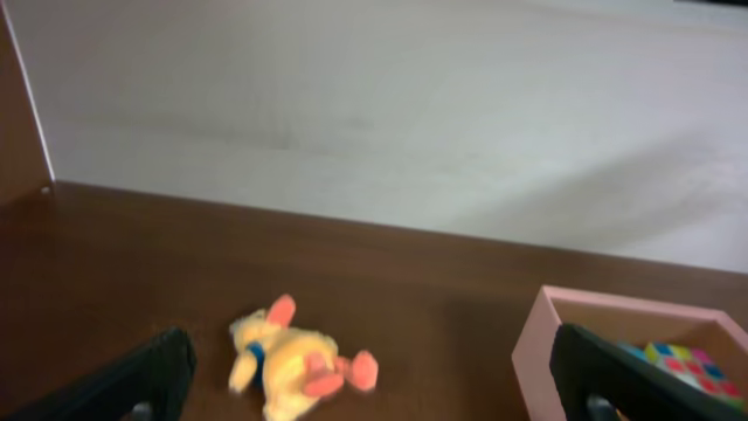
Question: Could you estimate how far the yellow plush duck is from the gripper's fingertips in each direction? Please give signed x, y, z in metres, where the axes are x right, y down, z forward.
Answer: (-0.072, 0.094, 0.227)

